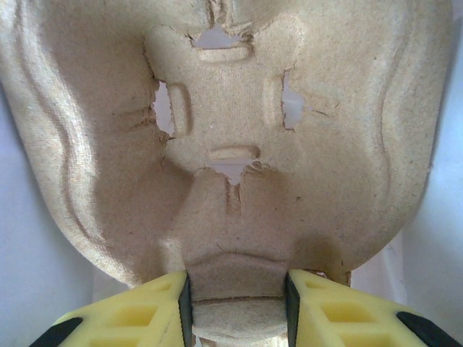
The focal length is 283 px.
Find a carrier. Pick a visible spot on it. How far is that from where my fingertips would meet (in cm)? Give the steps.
Where the fingertips would meet: pixel (239, 284), depth ≈ 9.3 cm
Carrier: pixel (231, 144), depth ≈ 10.3 cm
Forward = object depth - fingertip depth = 10.3 - 9.3 = 1.0 cm
Right of the fingertips ≈ -0.2 cm
Down from the fingertips ≈ -4.7 cm
Distance = √(forward² + right² + down²) = √(1.0² + (-0.2)² + (-4.7)²) = 4.8 cm
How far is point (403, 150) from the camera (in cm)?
7.6
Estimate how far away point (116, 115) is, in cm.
8.3
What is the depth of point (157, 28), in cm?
8.4
